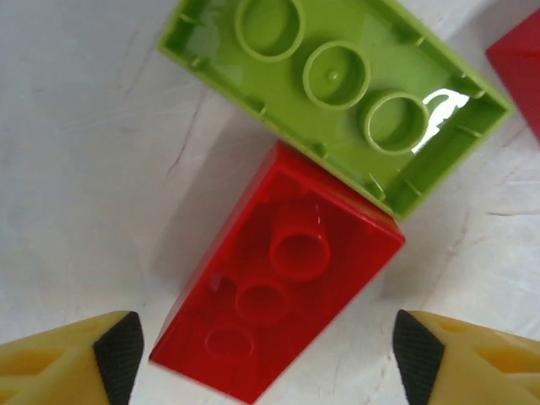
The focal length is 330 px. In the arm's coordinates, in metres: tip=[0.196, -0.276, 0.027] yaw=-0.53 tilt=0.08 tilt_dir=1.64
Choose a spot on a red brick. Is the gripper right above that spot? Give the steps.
Red brick: at (278, 270)
Where the gripper would land: (267, 328)
Error right in the image ≈ 0.002 m
Error up in the image ≈ 0.026 m
Image right, in the arm's axes = (cos(yaw), sin(yaw)) = (cos(-0.53), sin(-0.53)) = (0.863, -0.506)
Image up, in the arm's axes = (-sin(yaw), cos(yaw)) = (0.506, 0.863)
Move = error right * image right + error up * image up = 0.002 * (0.863, -0.506) + 0.026 * (0.506, 0.863) = (0.015, 0.021) m
Goal = tip + move = (0.196, -0.276) + (0.015, 0.021) = (0.211, -0.255) m
Length of the move = sqrt(0.015^2 + 0.021^2) = 0.026 m
Lined up (within 0.02 m)? 0.026 >= 0.02, so no
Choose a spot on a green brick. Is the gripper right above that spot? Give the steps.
Green brick: at (337, 93)
Where the gripper would land: (267, 328)
Error right in the image ≈ 0.014 m
Error up in the image ≈ 0.063 m
Image right, in the arm's axes = (cos(yaw), sin(yaw)) = (cos(-0.53), sin(-0.53)) = (0.863, -0.506)
Image up, in the arm's axes = (-sin(yaw), cos(yaw)) = (0.506, 0.863)
Move = error right * image right + error up * image up = 0.014 * (0.863, -0.506) + 0.063 * (0.506, 0.863) = (0.044, 0.047) m
Goal = tip + move = (0.196, -0.276) + (0.044, 0.047) = (0.240, -0.229) m
Length of the move = sqrt(0.044^2 + 0.047^2) = 0.064 m
Lined up (within 0.02 m)? 0.064 >= 0.02, so no
